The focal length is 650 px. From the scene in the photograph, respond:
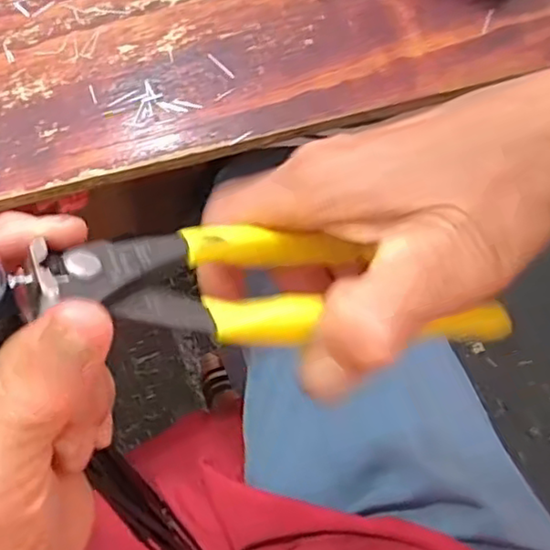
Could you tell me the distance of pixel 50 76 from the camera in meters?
0.348

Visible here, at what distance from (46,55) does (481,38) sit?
0.251 m

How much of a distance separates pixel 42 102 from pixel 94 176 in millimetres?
54

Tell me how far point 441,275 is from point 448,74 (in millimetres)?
228

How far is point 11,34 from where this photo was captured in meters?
0.351

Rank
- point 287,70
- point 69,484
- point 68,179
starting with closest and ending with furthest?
point 69,484, point 68,179, point 287,70

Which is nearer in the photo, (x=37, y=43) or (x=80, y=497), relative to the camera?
(x=80, y=497)

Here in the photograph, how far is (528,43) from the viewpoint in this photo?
38.6cm

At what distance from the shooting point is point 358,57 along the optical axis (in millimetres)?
376

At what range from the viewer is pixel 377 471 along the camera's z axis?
441 millimetres

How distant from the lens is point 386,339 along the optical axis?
18.2 cm

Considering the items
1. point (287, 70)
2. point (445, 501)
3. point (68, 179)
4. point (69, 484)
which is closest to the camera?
point (69, 484)

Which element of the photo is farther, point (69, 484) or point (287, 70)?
point (287, 70)

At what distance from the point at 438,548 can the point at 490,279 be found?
28.1cm

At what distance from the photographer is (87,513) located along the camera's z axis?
223 millimetres

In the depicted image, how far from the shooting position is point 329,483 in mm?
450

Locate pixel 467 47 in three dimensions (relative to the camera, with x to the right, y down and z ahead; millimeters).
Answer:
(109, -132, 384)

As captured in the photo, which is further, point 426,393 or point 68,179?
point 426,393

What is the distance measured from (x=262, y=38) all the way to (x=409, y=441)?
26.7 centimetres

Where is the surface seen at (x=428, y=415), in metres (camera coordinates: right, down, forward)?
(0.095, 0.089, 0.441)

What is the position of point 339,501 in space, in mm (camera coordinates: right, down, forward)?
(39, 147, 446)

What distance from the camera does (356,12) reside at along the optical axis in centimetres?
38.2

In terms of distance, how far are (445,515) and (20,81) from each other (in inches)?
14.46
